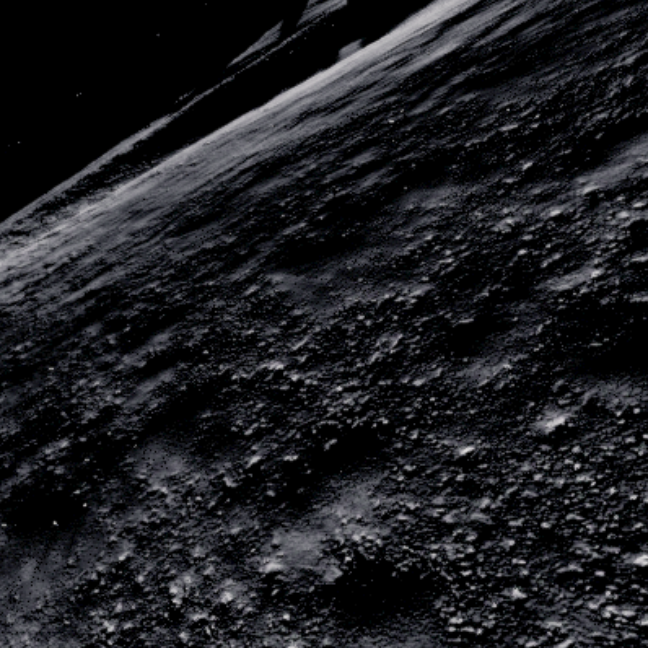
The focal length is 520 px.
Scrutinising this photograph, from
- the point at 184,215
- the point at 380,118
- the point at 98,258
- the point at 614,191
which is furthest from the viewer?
the point at 98,258

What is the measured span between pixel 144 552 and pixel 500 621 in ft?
9.19

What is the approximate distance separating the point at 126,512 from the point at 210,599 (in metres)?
1.48

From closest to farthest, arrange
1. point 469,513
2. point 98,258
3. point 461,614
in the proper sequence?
1. point 461,614
2. point 469,513
3. point 98,258

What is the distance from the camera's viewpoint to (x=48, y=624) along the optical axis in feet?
14.0

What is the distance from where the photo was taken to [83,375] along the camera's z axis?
23.9 feet

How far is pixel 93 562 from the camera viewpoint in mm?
4503

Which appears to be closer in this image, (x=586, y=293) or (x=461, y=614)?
(x=461, y=614)

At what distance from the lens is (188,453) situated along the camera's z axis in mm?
4931

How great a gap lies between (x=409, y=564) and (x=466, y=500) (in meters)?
0.51

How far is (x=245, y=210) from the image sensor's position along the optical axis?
8.92m

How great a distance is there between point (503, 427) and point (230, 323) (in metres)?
3.67

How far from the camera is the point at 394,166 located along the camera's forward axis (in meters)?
7.20

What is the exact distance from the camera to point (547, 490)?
314 centimetres

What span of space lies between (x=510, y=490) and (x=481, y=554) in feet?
1.35

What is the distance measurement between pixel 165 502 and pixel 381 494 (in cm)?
206

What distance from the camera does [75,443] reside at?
6043 millimetres

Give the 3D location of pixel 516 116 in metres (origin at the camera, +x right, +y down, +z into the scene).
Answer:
(2.42, -2.64, 6.51)

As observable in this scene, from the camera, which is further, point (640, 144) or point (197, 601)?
point (640, 144)

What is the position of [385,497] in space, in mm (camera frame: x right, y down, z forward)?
(397, 1137, 3614)

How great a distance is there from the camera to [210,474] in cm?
458

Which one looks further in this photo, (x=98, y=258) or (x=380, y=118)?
(x=98, y=258)

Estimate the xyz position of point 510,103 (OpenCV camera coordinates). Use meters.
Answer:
(2.46, -2.95, 6.84)
